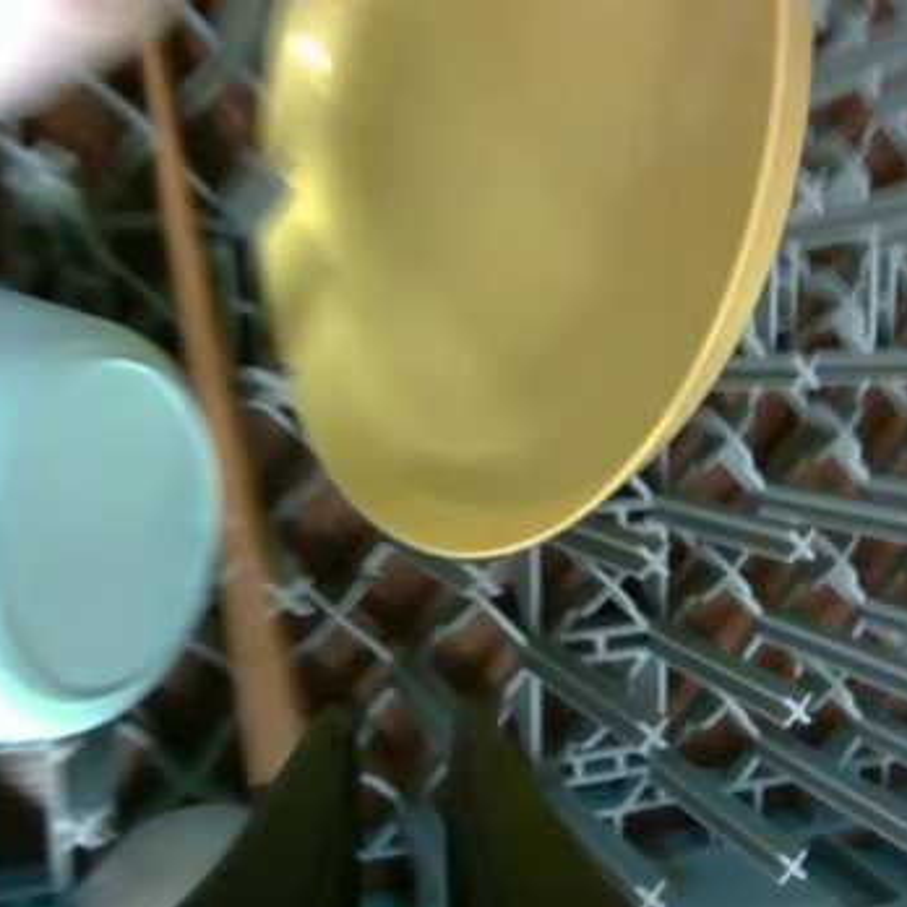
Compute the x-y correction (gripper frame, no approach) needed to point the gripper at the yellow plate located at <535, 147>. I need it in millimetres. Right by 33 mm and up by 57 mm.
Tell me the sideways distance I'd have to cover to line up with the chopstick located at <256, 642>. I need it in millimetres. Left by 34 mm.
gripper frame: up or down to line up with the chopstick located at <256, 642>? Down.
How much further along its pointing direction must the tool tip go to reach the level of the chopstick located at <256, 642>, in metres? 0.110 m.
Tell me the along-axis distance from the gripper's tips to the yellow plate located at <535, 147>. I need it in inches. 5.2 in.
